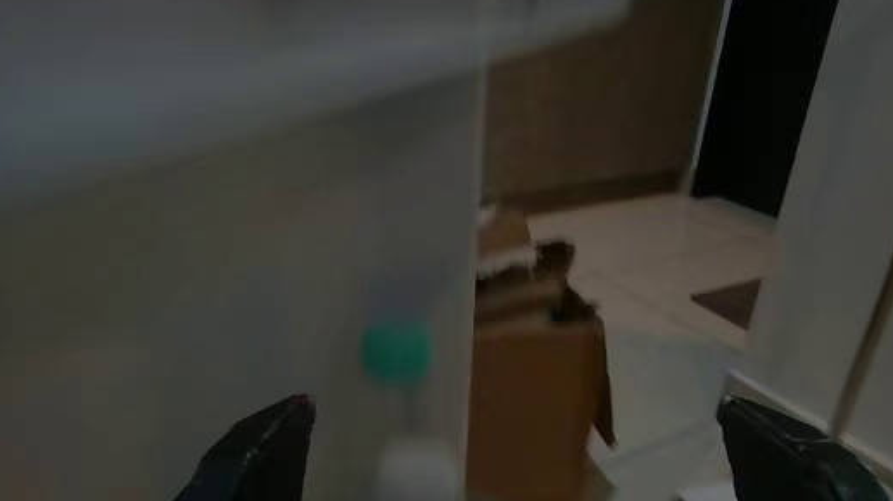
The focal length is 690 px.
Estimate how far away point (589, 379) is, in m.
0.864
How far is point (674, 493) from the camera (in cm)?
103.5
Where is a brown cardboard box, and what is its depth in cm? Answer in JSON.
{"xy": [539, 353], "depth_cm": 84.7}
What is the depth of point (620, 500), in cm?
102.2
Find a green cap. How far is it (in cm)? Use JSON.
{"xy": [396, 349], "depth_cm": 29.9}
